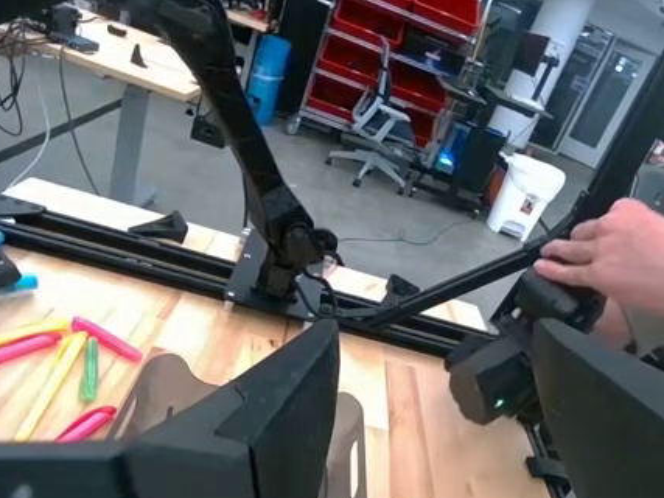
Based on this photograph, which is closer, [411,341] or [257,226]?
[257,226]

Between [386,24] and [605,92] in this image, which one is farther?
[605,92]

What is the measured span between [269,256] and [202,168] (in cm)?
255.0

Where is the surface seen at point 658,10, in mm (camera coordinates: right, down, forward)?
(3044, -2239, 4364)

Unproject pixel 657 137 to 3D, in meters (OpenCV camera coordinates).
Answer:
(0.386, -0.133, 0.555)

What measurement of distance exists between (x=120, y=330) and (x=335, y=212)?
271.8 centimetres

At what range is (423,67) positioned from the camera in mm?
3910

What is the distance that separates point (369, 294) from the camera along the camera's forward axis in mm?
804

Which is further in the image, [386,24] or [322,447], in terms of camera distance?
[386,24]

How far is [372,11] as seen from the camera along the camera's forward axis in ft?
13.053

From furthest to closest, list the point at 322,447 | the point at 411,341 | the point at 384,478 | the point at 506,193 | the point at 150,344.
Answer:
the point at 506,193 > the point at 411,341 > the point at 150,344 > the point at 384,478 > the point at 322,447

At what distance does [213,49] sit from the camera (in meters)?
0.482

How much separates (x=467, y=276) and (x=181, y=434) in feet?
2.075

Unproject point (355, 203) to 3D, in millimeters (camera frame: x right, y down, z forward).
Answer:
(170, -317, 3513)

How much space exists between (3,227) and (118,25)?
6.046 feet

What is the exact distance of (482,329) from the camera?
0.801 meters

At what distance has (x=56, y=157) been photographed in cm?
268.3

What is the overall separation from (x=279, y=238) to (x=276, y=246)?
0.013m

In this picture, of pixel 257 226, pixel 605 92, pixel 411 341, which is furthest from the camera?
pixel 605 92

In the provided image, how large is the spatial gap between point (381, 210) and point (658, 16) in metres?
3.410

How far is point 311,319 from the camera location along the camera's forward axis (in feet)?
2.256

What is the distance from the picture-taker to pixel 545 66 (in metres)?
3.584

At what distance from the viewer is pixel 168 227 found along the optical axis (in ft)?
2.562
